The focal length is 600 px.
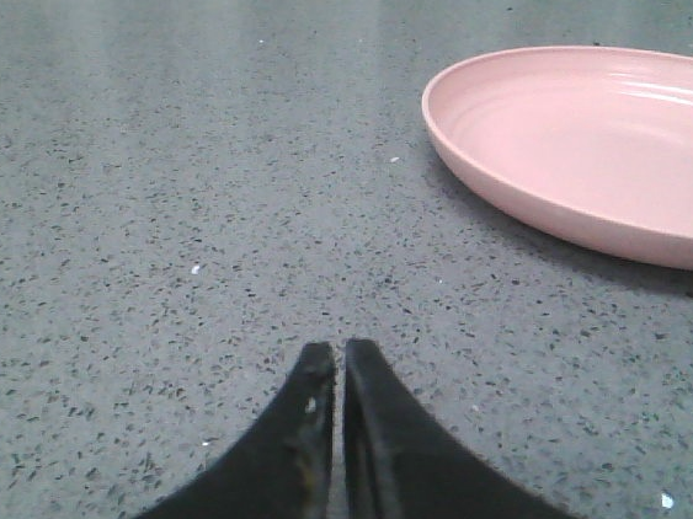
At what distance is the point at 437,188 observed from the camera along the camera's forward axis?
271 millimetres

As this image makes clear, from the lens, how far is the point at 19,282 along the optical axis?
0.210 metres

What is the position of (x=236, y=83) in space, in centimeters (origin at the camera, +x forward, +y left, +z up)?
(37.3, 6.8, 10.9)

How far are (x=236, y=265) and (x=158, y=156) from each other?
0.323 ft

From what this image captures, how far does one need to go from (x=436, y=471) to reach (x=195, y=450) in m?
0.105

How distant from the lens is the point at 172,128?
1.034 feet

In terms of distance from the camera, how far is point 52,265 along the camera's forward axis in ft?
0.719

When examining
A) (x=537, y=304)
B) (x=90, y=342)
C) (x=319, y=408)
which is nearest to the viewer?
(x=319, y=408)

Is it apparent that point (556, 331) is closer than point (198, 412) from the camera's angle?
No

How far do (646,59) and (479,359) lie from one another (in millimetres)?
240

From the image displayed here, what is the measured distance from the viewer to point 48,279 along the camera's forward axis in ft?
0.696

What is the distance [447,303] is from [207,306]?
0.266 ft

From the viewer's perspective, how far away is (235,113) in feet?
1.095

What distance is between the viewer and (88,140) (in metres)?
0.300

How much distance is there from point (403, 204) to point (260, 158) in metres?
0.077

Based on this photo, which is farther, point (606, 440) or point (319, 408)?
point (606, 440)

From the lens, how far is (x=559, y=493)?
15.2cm

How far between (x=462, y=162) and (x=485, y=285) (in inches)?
2.15

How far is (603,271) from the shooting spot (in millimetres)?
225

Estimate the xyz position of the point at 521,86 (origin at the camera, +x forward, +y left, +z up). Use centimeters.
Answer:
(33.7, -9.7, 9.6)

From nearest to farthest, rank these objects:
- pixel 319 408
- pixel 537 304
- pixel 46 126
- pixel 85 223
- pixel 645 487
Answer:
pixel 319 408, pixel 645 487, pixel 537 304, pixel 85 223, pixel 46 126

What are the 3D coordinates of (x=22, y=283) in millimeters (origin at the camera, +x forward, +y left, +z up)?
(210, 112, -8)

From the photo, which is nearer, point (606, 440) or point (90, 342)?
point (606, 440)
